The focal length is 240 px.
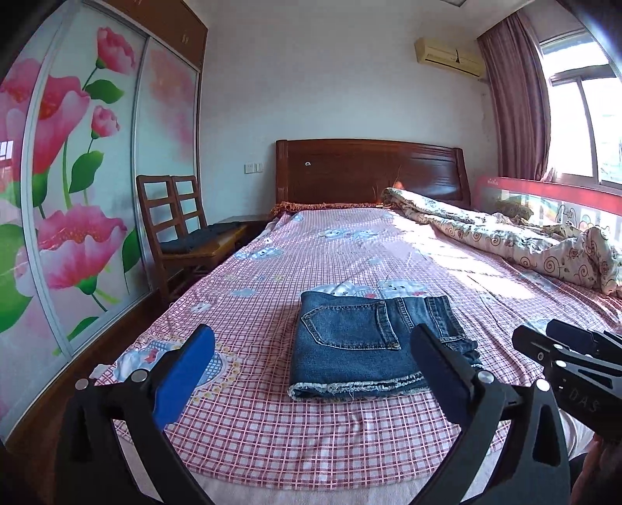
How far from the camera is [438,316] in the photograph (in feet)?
1.17

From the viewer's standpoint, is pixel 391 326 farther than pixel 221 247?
No

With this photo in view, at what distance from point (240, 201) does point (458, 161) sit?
2.09 metres

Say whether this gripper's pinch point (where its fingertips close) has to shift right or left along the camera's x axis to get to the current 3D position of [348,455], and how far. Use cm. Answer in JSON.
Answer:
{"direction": "right", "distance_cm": 3.8}

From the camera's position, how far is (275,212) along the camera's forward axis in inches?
60.96

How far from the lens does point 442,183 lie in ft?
6.15

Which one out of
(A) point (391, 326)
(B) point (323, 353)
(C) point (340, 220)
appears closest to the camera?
(B) point (323, 353)

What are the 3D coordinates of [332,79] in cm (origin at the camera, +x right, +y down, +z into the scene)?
(19.9, -164.1, 170.7)

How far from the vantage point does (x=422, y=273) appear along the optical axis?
2.044ft

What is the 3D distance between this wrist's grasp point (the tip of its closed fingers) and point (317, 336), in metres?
0.20

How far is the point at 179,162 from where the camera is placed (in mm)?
1647

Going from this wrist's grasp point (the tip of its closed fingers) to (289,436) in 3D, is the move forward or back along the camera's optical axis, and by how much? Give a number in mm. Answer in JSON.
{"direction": "forward", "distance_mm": 71}

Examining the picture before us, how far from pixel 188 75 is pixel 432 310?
8.087ft

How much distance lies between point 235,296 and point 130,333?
3.603ft

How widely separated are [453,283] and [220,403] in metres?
0.58

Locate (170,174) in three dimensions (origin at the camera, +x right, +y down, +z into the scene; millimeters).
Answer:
(-1094, -679, 1553)

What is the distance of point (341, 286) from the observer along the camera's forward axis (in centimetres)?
55.2

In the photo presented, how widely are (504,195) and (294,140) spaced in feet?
5.91

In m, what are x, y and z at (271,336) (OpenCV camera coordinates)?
(-0.064, 0.123, 0.372)

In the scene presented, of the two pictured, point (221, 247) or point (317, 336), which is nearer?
point (317, 336)

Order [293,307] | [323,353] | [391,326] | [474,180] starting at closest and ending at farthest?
[323,353], [391,326], [293,307], [474,180]

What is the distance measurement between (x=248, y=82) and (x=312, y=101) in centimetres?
64.3

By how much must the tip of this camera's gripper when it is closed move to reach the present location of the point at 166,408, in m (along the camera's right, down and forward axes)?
(-0.049, 0.015, -0.071)

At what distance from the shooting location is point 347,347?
301 mm

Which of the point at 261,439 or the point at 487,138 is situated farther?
the point at 487,138

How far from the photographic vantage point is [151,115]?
1.16 meters

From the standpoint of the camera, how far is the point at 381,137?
1858mm
